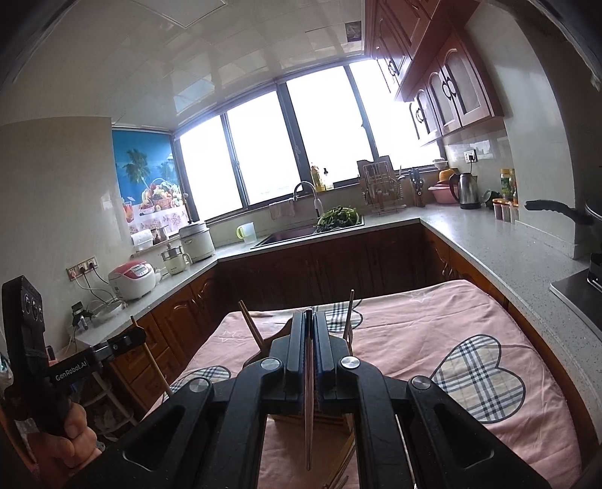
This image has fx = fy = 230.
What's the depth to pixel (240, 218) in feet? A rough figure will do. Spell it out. Seven feet
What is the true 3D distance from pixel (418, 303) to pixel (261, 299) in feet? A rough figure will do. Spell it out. Four feet
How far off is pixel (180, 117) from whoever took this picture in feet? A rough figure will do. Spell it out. Six feet
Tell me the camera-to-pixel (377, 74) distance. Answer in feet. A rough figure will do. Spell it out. Five feet
